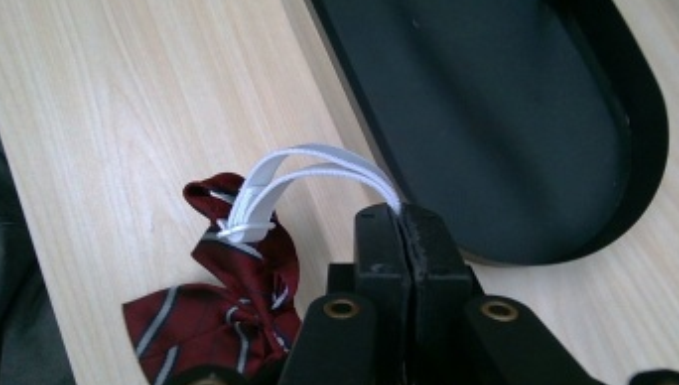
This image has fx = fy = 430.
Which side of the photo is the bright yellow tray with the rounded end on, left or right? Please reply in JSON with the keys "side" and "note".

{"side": "right", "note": "The tray with the rounded end is black, not bright yellow."}

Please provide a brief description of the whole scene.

A black gripper holds a white band attached to a dark red, striped piece of fabric resting on a light wood-grain surface. A black tray with a rounded end lies at the upper right and appears empty in the visible portion.

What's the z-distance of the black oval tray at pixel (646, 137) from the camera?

237 millimetres

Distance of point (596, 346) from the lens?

230 millimetres

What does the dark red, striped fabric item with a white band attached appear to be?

A bow tie with an elastic band.

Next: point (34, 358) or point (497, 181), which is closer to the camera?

Point (497, 181)

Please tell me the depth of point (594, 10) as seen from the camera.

249 millimetres

